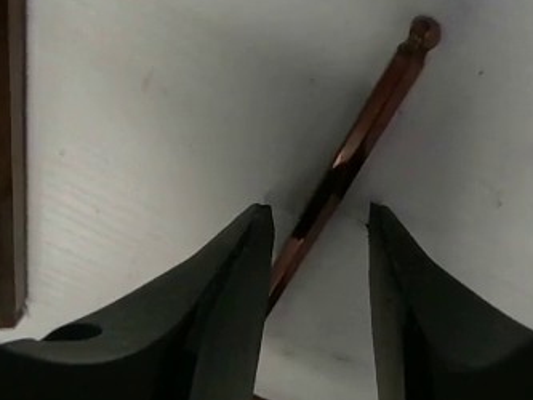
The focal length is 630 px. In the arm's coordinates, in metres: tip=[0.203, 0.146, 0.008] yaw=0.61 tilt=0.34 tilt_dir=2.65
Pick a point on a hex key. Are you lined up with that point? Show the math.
Hex key: pixel (370, 119)
Spot straight below the gripper: (319, 221)
Offset right in the image ≈ 0.011 m
Offset up in the image ≈ 0.030 m
Image right, in the arm's axes = (cos(yaw), sin(yaw)) = (cos(0.61), sin(0.61)) = (0.820, 0.573)
Image up, in the arm's axes = (-sin(yaw), cos(yaw)) = (-0.573, 0.820)
Move = offset right * image right + offset up * image up = 0.011 * (0.820, 0.573) + 0.030 * (-0.573, 0.820) = (-0.008, 0.031) m
Goal = tip + move = (0.203, 0.146) + (-0.008, 0.031) = (0.195, 0.177) m
Length of the move = sqrt((-0.008)^2 + 0.031^2) = 0.032 m
Lined up (within 0.02 m)? 0.032 >= 0.02, so no
